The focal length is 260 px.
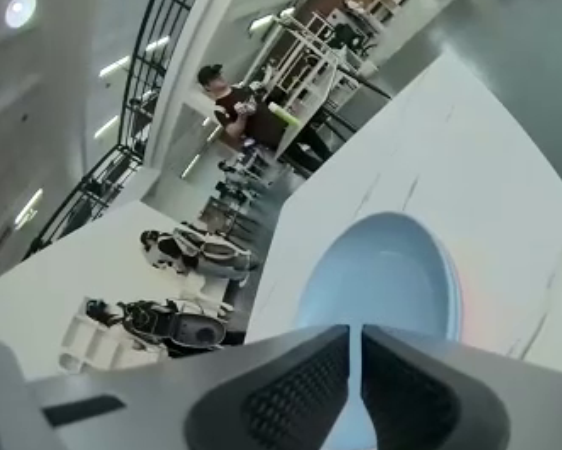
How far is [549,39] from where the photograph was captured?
0.77 meters

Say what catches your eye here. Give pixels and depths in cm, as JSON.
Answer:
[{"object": "plate", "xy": [381, 279], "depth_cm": 29.9}]

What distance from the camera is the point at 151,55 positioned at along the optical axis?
4.25 m

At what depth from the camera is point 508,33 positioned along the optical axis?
1.12 metres

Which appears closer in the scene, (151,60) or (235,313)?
(235,313)

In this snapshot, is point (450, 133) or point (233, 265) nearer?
point (450, 133)

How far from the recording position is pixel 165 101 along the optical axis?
4.56m

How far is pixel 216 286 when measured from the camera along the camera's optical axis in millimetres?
4270

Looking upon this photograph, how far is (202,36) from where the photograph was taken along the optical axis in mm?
3522

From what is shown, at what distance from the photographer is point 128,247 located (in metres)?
3.88

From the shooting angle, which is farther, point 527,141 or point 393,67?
point 393,67

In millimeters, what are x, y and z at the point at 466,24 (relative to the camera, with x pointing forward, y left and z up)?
(1706, -1745, 2084)

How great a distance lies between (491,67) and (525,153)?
1.88 meters

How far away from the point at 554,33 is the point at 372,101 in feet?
7.17

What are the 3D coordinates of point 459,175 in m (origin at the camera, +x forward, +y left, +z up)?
(0.256, -0.212, 0.059)

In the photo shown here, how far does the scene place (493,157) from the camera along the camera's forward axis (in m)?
0.22

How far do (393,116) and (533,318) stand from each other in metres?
0.48

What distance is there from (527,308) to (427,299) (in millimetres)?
105
